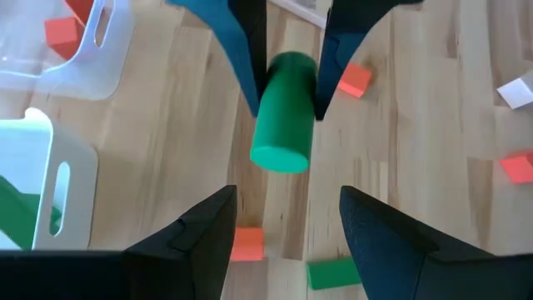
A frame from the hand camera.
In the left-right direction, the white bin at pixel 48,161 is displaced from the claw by 0.175 m left.
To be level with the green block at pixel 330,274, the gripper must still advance 0.107 m.
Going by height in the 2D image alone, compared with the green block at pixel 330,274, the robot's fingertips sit higher.
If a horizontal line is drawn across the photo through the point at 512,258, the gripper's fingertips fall above it.
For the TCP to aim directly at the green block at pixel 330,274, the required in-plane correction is 0.049 m right and 0.144 m down.
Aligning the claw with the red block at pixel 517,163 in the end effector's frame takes 0.261 m right and 0.056 m down.
